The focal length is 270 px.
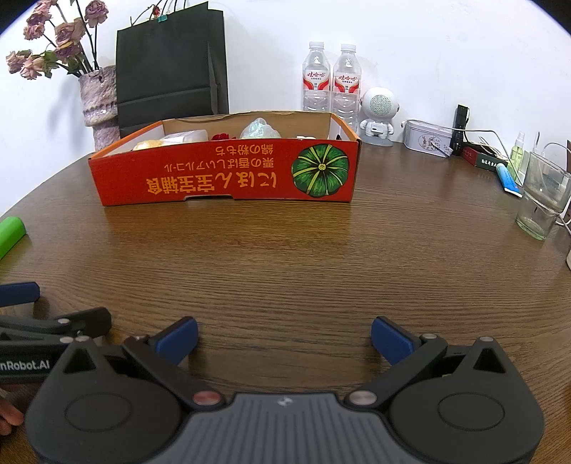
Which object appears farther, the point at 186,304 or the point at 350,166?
the point at 350,166

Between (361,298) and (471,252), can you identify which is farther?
(471,252)

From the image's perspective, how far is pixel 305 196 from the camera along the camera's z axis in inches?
11.10

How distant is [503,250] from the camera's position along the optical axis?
0.732 ft

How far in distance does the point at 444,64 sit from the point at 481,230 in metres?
0.491

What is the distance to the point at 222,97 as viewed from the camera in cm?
52.2

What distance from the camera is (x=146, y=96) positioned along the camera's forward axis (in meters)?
0.450

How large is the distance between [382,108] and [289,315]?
50.6 centimetres

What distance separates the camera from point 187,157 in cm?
25.3

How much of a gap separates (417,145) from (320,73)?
0.266 metres

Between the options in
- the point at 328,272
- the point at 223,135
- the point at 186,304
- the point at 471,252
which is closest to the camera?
the point at 186,304

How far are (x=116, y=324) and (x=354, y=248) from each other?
0.645 ft

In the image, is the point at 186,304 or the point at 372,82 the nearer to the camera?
the point at 186,304

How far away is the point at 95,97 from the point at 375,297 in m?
0.717

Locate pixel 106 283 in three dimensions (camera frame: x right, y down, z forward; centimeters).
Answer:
(-15.0, 2.2, 18.4)

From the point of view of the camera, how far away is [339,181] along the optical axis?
26.8 cm

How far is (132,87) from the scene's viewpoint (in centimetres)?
43.5

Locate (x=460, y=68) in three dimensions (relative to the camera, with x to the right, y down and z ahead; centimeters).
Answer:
(43.0, -46.4, 42.2)

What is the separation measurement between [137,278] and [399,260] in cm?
21.6

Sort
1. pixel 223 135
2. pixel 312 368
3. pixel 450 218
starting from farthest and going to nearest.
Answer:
pixel 223 135, pixel 450 218, pixel 312 368

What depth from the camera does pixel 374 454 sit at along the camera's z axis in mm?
37

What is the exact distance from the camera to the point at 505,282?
185mm

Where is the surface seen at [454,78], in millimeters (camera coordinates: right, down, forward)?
(414, -440, 445)
